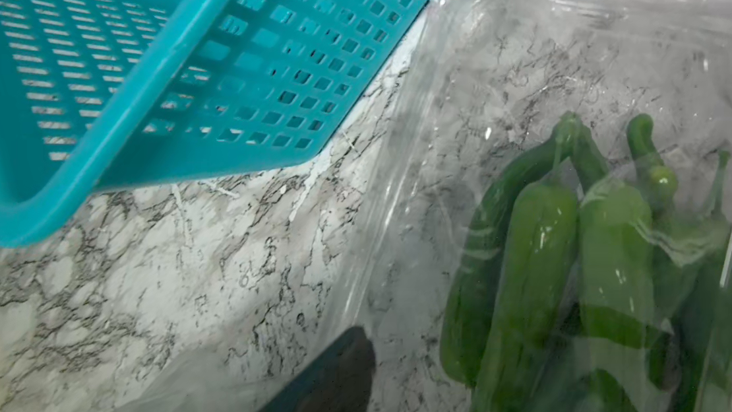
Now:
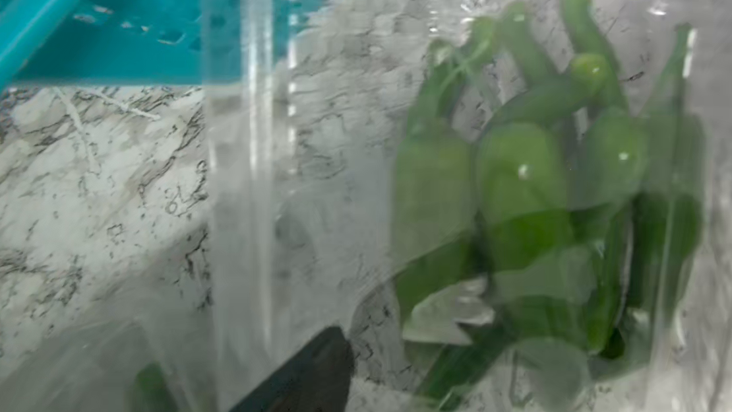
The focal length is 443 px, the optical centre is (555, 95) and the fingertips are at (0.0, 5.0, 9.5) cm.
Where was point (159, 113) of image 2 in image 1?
[238, 191]
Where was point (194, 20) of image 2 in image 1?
[251, 117]
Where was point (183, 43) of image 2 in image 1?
[240, 141]
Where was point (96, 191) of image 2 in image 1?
[189, 263]
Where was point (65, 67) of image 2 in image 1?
[141, 171]
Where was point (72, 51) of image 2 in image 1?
[147, 156]
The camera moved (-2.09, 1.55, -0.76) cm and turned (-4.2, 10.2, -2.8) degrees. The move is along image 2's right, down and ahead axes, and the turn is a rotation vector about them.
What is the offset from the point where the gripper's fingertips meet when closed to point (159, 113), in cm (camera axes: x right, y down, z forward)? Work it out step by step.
Same point in image 1: (238, 191)
Lens distortion: small
With the camera's turn undone = (238, 191) rotated by (4.2, -10.2, 2.8) degrees = (101, 150)
Shift in x = 101 - 159 = -58 px
Pixels from centre = 101 - 555 = -454 px
Depth = (focal length * move right - pixels from centre * move ahead) / shift = (443 * (-2.09) - (-454) * (-0.76)) / (-58) = (-925.87 - 345.04) / (-58) = -1270.91 / (-58) = 21.9 cm
Right of the camera: about -19.7 cm
Down from the camera: about 0.8 cm
Offset = (right, down, depth) - fingertips = (-19.7, 0.8, 21.9) - (0.0, 5.0, 9.5) = (-19.7, -4.2, 12.4) cm
Between the fingers? no
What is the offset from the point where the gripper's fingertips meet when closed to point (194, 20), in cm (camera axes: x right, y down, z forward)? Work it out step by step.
Same point in image 1: (251, 117)
Lens distortion: small
With the camera's turn undone = (251, 117) rotated by (4.2, -10.2, 2.8) degrees = (117, 66)
Shift in x = 117 - 194 = -77 px
Pixels from centre = 117 - 555 = -438 px
Depth = (focal length * move right - pixels from centre * move ahead) / shift = (443 * (-2.09) - (-438) * (-0.76)) / (-77) = (-925.87 - 332.88) / (-77) = -1258.75 / (-77) = 16.3 cm
Right of the camera: about -13.3 cm
Down from the camera: about -2.6 cm
Offset = (right, down, depth) - fingertips = (-13.3, -2.6, 16.3) - (0.0, 5.0, 9.5) = (-13.3, -7.6, 6.8) cm
Between the fingers? no
